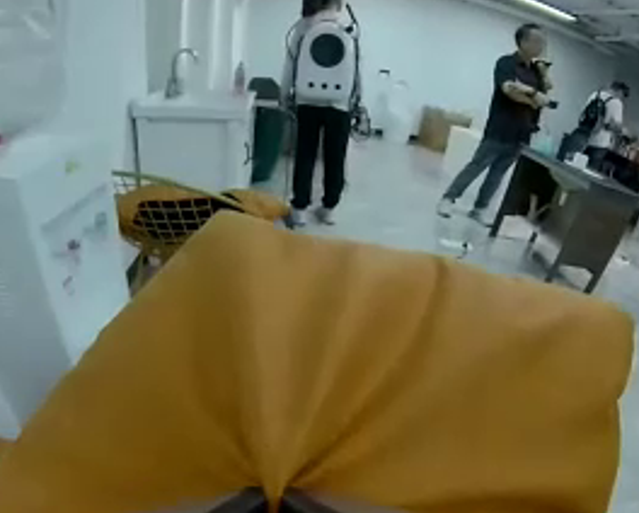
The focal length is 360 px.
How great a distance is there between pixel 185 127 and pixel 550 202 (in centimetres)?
253.6

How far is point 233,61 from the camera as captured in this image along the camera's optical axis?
382.1 cm

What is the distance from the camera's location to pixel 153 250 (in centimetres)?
98.8

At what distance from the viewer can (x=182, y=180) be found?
156.4cm

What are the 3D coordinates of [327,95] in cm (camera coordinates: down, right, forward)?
(-87.8, 5.9, 196.8)

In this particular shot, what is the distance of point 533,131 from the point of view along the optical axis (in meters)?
2.654

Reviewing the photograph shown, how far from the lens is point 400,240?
245.4 centimetres

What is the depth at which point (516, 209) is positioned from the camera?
2.726 m

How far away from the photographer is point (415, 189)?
11.751 ft

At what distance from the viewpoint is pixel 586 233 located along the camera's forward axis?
2.054 metres

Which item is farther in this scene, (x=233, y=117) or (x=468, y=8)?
(x=468, y=8)

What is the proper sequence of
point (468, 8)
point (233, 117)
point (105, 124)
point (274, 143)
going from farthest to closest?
point (468, 8), point (274, 143), point (233, 117), point (105, 124)

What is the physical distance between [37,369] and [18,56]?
2.030 feet

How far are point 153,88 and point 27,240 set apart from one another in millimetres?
1575

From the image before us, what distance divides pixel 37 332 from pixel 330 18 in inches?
79.91

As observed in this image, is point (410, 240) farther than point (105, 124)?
Yes

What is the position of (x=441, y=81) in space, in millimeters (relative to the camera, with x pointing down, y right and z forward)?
(-2677, 1878, 5402)
